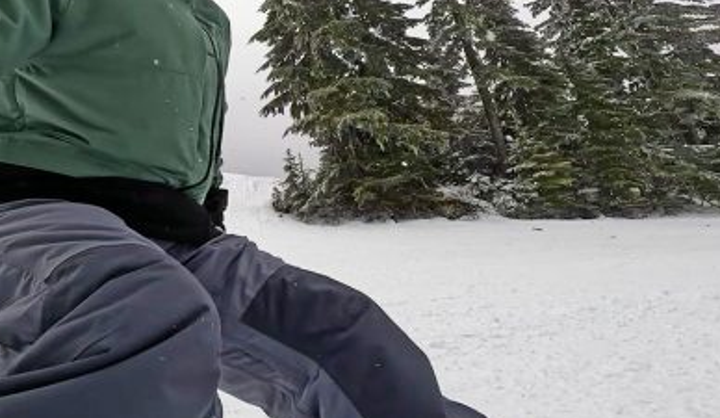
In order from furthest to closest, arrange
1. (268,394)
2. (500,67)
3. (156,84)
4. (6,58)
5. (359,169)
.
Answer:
(500,67), (359,169), (268,394), (156,84), (6,58)

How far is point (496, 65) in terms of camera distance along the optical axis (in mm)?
21250

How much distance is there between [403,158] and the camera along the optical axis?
17817mm

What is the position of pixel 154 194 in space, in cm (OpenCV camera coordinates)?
(-54, -4, 162)

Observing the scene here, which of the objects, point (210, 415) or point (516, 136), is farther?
point (516, 136)

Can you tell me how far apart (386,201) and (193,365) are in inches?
653

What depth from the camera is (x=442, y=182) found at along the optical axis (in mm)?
20597

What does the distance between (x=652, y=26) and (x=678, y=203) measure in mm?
6485

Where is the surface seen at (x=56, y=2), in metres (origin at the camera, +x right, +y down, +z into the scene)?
(-0.63, -0.43, 1.23)

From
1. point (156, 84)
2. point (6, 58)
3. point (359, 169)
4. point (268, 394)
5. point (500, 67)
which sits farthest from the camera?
point (500, 67)

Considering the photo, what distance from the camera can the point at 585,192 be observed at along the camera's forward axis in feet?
62.3

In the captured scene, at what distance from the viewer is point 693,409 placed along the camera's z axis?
4.03 meters

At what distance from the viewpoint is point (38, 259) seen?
43.8 inches

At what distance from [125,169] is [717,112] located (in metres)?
21.7

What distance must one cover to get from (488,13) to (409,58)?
11.4 ft

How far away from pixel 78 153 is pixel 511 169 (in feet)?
60.2

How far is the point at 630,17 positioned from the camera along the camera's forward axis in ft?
73.4

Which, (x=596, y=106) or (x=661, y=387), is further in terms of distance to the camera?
(x=596, y=106)

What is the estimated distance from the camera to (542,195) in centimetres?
1818

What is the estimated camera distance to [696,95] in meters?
20.1

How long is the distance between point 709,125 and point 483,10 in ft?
26.5

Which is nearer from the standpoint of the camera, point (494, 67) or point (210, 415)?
point (210, 415)

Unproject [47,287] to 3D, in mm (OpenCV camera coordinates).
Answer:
(-536, 136, 1044)
